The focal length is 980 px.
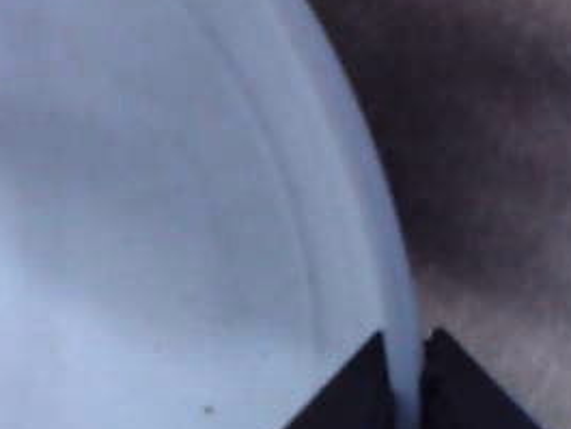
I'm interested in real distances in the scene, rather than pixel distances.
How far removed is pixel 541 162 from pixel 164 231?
0.067 meters

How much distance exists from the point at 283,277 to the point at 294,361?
0.046 feet

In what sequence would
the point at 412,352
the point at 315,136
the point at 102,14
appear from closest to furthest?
the point at 412,352 < the point at 315,136 < the point at 102,14

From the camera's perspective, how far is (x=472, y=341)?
17.6 cm

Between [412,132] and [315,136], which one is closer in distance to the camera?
[315,136]

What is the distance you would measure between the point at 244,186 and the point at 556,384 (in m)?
0.068

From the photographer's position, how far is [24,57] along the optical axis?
18.0cm

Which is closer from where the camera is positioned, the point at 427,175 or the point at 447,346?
the point at 447,346

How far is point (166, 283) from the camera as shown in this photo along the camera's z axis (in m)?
0.179

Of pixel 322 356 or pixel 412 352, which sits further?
pixel 322 356

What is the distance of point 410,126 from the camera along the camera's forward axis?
172 millimetres

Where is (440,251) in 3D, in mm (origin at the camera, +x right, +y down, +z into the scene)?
(28, 7, 175)

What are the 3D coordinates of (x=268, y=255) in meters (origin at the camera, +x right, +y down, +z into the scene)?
(-0.003, 0.007, 0.162)

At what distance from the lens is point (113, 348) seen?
189 millimetres

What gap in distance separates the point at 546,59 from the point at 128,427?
101 mm

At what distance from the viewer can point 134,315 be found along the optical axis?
0.184 m

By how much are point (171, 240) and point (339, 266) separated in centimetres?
3.8

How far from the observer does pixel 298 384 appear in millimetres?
163

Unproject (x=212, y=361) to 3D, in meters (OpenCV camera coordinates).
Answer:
(-0.012, 0.025, 0.174)

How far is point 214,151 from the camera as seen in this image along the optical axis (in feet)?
0.532

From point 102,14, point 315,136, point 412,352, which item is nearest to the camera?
point 412,352

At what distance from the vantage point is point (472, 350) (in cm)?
18.0
